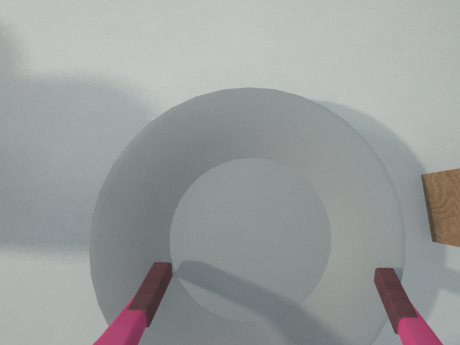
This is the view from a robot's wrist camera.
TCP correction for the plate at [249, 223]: Left 0.5in, up 0.6in
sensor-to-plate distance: 7.3in
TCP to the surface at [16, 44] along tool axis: 2.0in
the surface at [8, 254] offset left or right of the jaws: Left 5.2in
